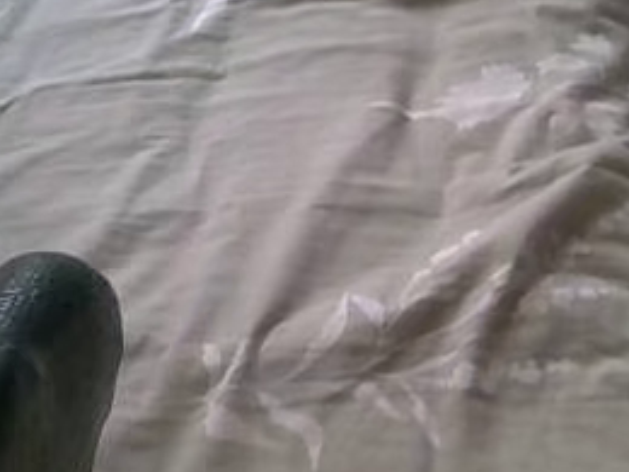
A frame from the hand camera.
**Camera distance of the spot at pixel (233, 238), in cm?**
Close to 54.6 cm.

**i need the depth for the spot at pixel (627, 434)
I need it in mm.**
Looks like 431 mm.

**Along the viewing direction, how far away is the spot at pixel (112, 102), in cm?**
Roughly 64.6 cm from the viewpoint.

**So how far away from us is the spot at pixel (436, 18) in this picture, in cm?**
The depth is 65.6 cm.

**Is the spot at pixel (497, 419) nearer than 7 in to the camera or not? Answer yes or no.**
No.

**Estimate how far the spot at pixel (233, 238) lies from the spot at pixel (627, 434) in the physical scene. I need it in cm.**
Approximately 23.6 cm.

